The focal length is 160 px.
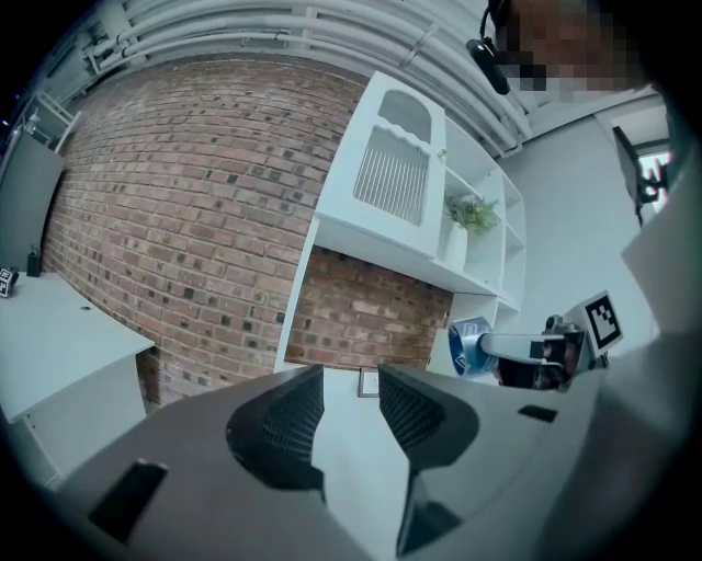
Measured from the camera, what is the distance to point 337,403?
0.498 meters

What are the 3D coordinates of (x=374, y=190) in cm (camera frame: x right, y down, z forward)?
(5.3, -20.8, 34.6)

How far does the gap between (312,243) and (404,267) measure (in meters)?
0.359

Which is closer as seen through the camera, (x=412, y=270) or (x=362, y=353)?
(x=412, y=270)

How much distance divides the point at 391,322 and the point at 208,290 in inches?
30.28

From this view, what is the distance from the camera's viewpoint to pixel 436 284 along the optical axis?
2.276ft

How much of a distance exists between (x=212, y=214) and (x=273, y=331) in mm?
520

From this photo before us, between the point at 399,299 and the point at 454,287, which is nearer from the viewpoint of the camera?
the point at 454,287

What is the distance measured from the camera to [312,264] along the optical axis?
0.625 m

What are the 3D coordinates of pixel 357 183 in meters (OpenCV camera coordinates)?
(0.012, -0.216, 0.332)

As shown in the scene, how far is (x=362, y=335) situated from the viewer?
0.698m

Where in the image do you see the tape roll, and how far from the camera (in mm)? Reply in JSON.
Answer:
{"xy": [468, 346], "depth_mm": 181}

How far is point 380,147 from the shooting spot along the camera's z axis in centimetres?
35.2

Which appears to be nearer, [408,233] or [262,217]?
[408,233]

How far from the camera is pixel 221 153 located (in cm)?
49.3

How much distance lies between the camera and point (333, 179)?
31.2 cm

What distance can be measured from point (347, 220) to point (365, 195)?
0.080 metres

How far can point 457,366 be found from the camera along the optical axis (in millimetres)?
228
